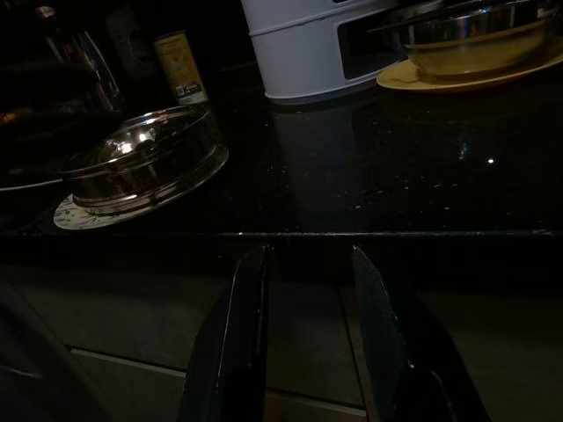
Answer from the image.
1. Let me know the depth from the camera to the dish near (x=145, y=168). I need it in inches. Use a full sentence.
The distance from the camera to the dish near (x=145, y=168) is 12.2 in.
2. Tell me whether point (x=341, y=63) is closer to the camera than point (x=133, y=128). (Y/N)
N
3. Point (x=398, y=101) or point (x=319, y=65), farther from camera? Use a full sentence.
Checking point (x=398, y=101) against point (x=319, y=65), the farther from the camera turns out to be point (x=319, y=65).
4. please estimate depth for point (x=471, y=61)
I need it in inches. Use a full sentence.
From the viewpoint of this photo, point (x=471, y=61) is 15.4 in away.
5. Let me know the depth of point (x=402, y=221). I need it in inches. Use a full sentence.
From the viewpoint of this photo, point (x=402, y=221) is 8.4 in away.
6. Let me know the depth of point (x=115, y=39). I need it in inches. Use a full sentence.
The camera sees point (x=115, y=39) at a depth of 25.9 in.
